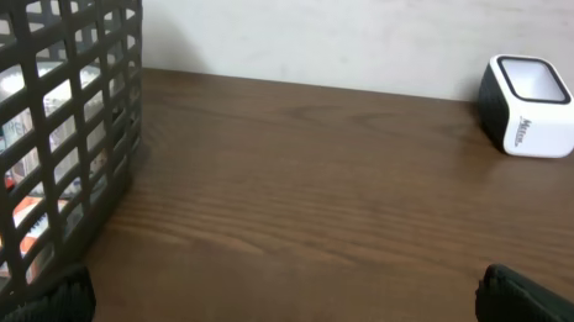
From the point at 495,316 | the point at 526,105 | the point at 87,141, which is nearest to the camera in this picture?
the point at 495,316

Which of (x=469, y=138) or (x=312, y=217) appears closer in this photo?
(x=312, y=217)

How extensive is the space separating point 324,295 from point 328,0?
1.341 ft

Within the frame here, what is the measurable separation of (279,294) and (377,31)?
1.352 ft

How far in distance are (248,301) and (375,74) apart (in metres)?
0.418

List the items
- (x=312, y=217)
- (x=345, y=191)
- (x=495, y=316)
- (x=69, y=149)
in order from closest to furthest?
(x=495, y=316) → (x=69, y=149) → (x=312, y=217) → (x=345, y=191)

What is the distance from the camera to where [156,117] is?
0.495 m

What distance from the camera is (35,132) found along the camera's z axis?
0.659 ft

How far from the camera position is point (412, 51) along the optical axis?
1.883 ft

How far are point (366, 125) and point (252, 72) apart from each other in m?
0.206

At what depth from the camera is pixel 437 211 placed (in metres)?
0.385

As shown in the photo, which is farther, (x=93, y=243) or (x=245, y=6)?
(x=245, y=6)

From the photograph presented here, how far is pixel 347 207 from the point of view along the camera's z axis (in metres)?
0.380

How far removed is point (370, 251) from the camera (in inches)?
13.19

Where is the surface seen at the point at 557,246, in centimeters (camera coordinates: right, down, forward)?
(23.9, 7.5, 35.7)

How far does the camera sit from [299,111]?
536mm

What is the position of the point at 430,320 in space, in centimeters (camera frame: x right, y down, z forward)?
(10.0, 11.1, 28.5)

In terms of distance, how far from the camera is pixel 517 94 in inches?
18.34

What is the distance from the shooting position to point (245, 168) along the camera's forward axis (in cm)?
41.9

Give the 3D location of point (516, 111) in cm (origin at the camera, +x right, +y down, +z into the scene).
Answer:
(26.1, -5.6, 45.3)

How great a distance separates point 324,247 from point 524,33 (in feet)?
1.446

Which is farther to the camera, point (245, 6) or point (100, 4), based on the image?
point (245, 6)

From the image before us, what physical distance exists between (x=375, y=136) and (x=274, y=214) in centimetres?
19.5
